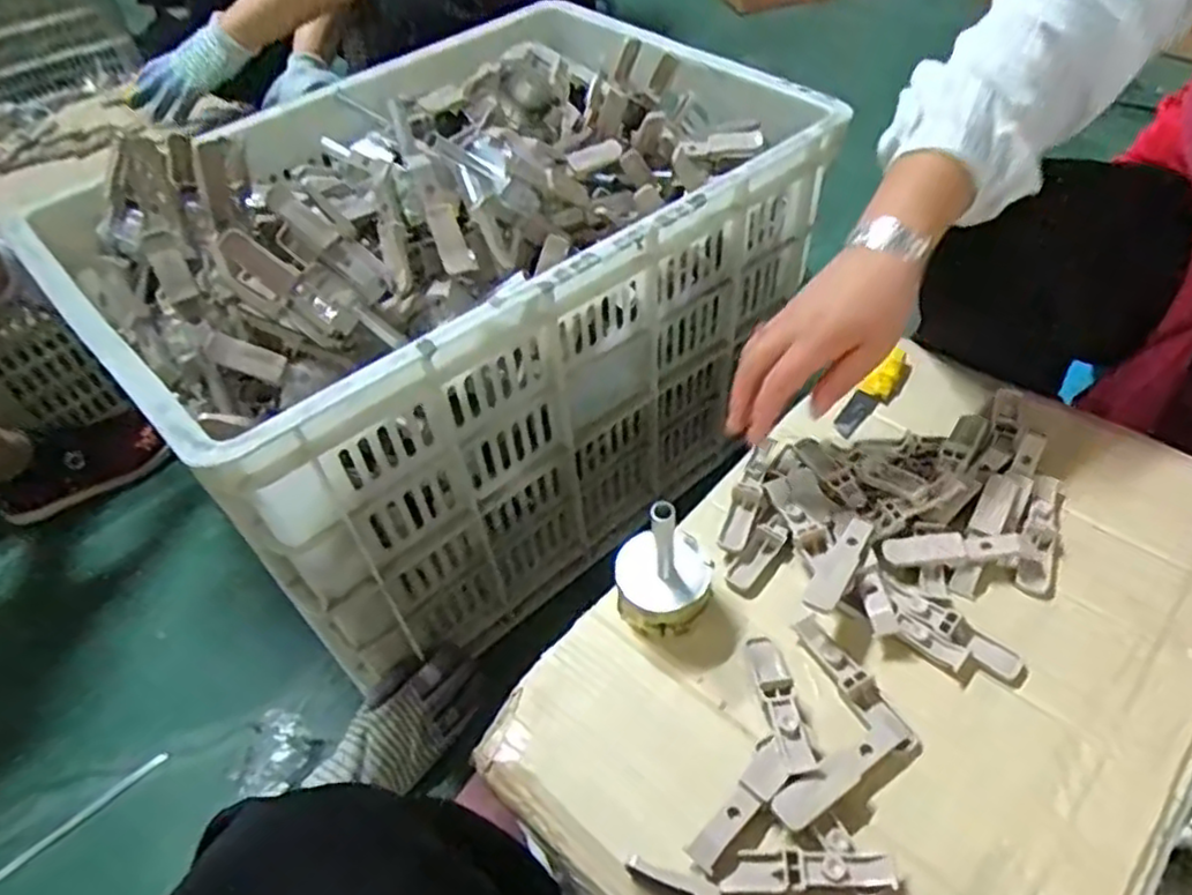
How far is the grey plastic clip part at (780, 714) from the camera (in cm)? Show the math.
Edge pixels: (757, 637), (802, 773)
Real size ≈ 8.8 cm
Apparent size = √((802 − 757)² + (773 − 637)²) = 143 px
Focal length ≈ 770 px
Depth = focal length × real size ÷ apparent size = 770 × 8.8 ÷ 143 = 47.4 cm
